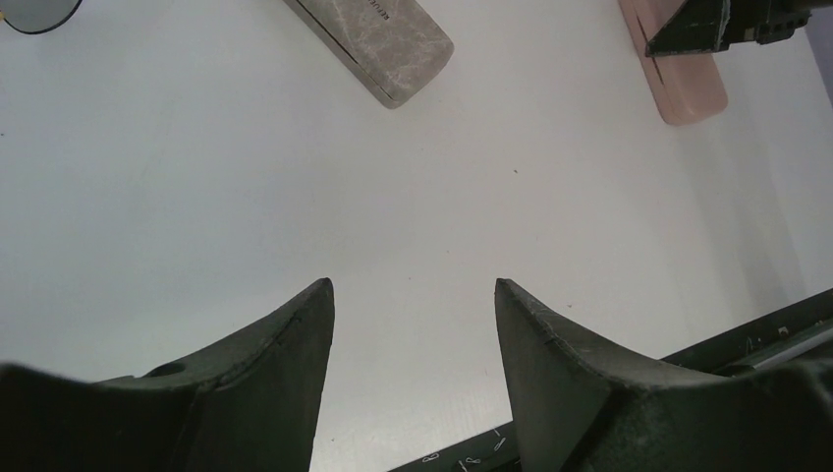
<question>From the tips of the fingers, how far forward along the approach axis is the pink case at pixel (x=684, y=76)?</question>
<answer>Along the gripper's pointing direction, the pink case at pixel (x=684, y=76) lies ahead of the fingertips by 12.3 inches.</answer>
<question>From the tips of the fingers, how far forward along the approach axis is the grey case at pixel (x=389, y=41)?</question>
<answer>Along the gripper's pointing direction, the grey case at pixel (x=389, y=41) lies ahead of the fingertips by 8.6 inches.</answer>
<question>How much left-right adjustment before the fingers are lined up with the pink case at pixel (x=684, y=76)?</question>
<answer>The lateral shift required before the jaws line up with the pink case at pixel (x=684, y=76) is 10.7 inches to the right.</answer>
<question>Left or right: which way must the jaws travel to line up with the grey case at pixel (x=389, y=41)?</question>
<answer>To reach the grey case at pixel (x=389, y=41), the hand has to go left.</answer>
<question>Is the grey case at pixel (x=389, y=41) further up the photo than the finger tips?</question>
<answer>Yes.</answer>
